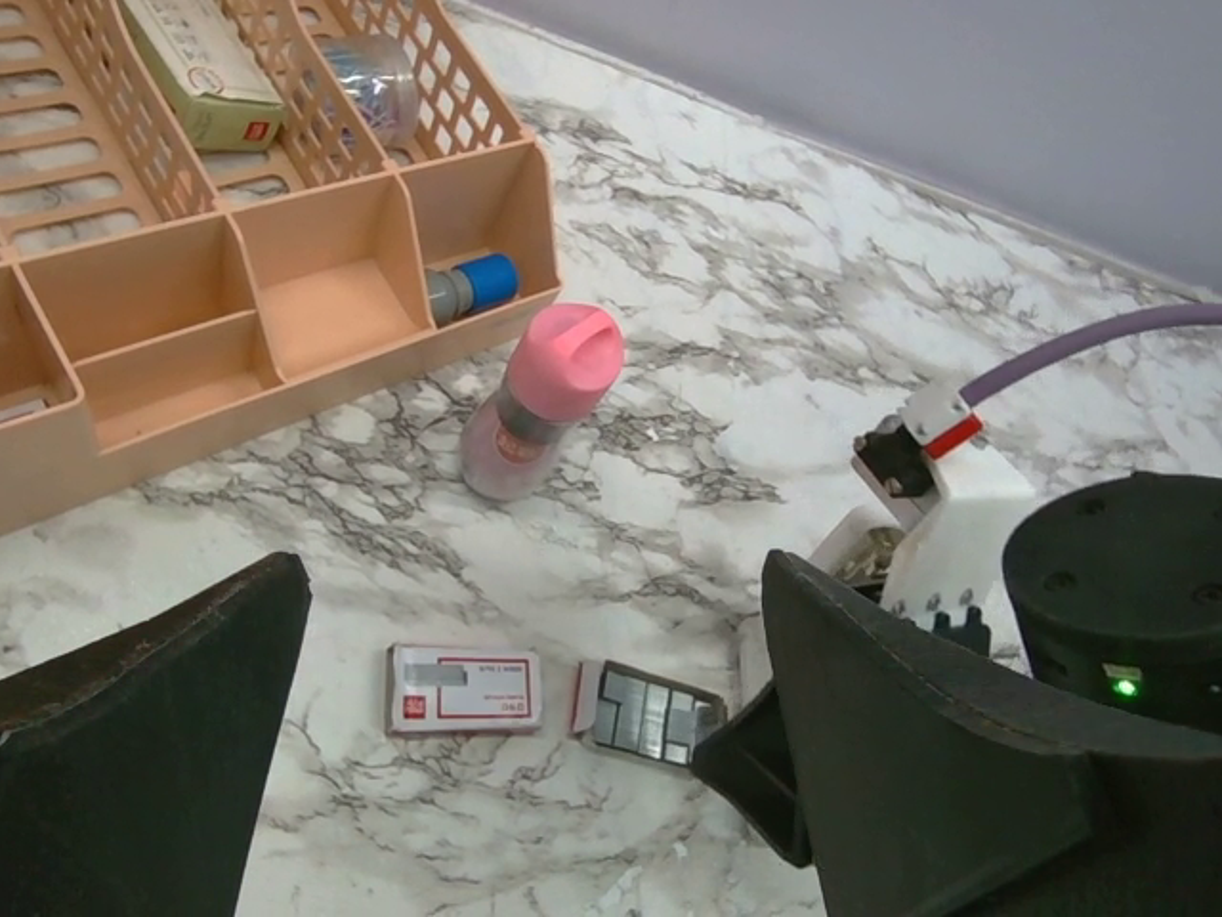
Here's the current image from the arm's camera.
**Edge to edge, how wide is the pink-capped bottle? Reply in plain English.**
The pink-capped bottle: about 3.6 centimeters.

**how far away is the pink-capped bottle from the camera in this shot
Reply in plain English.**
Roughly 32.2 centimeters from the viewpoint.

